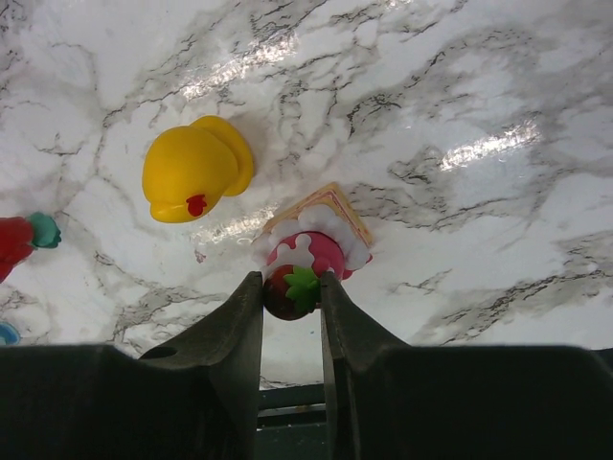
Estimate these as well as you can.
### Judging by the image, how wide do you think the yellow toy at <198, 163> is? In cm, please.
~3.6cm

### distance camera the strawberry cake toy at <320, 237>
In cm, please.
~16.4cm

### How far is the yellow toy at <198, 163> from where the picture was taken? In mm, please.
~149mm

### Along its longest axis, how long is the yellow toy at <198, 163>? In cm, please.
~5.3cm

